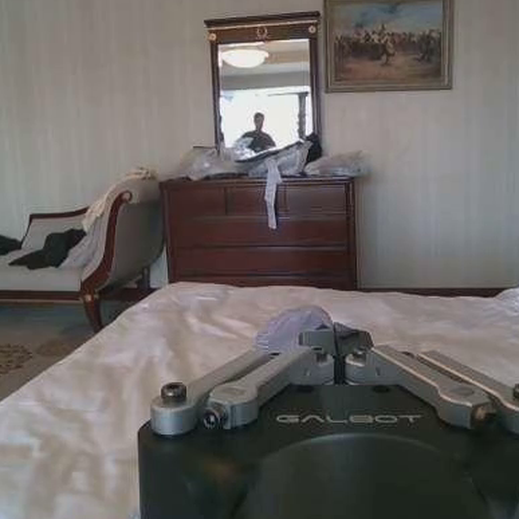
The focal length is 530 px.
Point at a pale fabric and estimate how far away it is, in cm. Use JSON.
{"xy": [44, 463], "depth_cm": 75.1}
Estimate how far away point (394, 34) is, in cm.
334.4
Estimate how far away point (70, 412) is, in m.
0.904
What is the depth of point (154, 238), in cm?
352.6
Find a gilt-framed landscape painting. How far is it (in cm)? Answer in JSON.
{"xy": [389, 36], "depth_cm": 335.1}
